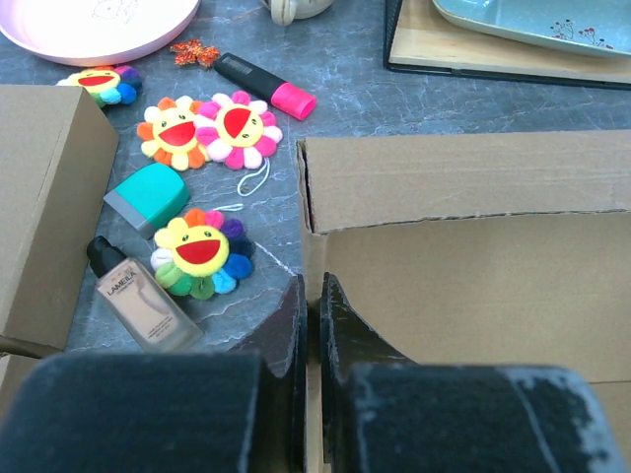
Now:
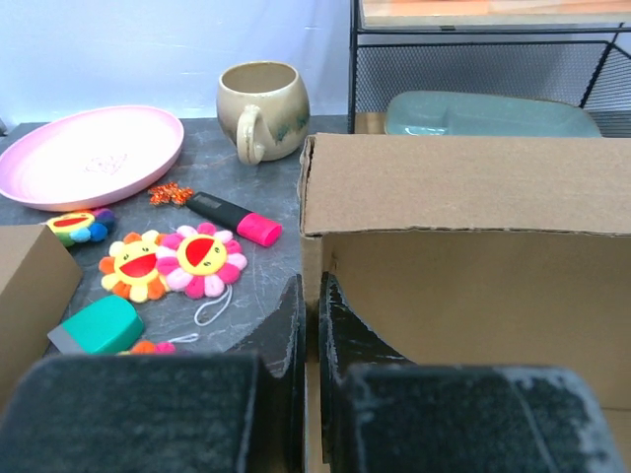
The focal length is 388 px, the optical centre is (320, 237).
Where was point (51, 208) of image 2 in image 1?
[70, 62]
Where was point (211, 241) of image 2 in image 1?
[248, 112]
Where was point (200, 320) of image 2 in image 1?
[242, 191]
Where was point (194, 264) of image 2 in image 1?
[233, 136]
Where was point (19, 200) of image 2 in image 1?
[30, 49]
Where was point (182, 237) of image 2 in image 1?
[219, 107]
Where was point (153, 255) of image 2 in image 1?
[191, 124]
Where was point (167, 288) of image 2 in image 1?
[206, 157]
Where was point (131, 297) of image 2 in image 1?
[173, 164]
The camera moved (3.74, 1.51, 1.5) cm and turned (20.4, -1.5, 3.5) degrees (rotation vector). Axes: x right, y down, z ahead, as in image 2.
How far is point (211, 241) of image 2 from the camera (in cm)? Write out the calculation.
Same point in image 1: (248, 112)
Lens distortion: small
With the camera's turn undone = (248, 112) rotated by (-20.4, 1.5, -3.5) degrees = (259, 258)
Disparity in x = 259 − 211 = 48 px
Pixels from centre = 259 − 320 = -61 px
Depth = (focal length × move right − pixels from centre × move ahead) / disparity = (388 × 3.74 − (-61) × 1.5) / 48 = (1451.12 − (-91.5)) / 48 = 1542.62 / 48 = 32.1 cm
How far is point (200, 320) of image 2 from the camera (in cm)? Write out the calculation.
Same point in image 1: (242, 191)
Lens distortion: small
With the camera's turn undone = (242, 191) rotated by (-20.4, 1.5, -3.5) degrees = (252, 336)
Disparity in x = 252 − 200 = 52 px
Pixels from centre = 252 − 320 = -68 px
Depth = (focal length × move right − pixels from centre × move ahead) / disparity = (388 × 3.74 − (-68) × 1.5) / 52 = (1451.12 − (-102)) / 52 = 1553.12 / 52 = 29.9 cm
